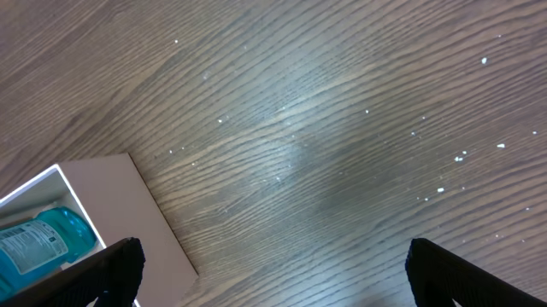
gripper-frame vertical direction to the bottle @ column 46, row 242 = Down.
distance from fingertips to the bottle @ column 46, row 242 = 35.7 cm.
